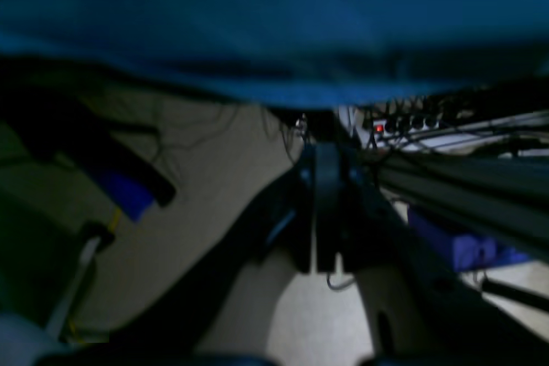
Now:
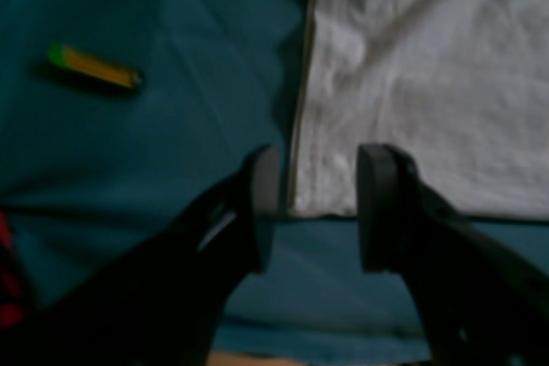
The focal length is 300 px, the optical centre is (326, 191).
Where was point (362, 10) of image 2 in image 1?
out of view
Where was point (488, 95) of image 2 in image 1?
out of view
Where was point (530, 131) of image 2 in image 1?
out of view
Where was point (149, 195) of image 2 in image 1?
out of view
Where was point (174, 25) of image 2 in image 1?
out of view
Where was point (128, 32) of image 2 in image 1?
out of view
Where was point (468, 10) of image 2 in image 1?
out of view
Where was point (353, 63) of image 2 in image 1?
out of view
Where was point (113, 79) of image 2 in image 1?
out of view
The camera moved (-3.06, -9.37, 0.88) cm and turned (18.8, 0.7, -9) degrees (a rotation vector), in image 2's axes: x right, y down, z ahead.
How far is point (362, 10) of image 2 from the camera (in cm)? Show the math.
Same point in image 1: out of view, so can't triangulate
Depth: about 21.7 cm
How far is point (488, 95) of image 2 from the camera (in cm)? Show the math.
Same point in image 1: out of view, so can't triangulate
Depth: about 21.5 cm
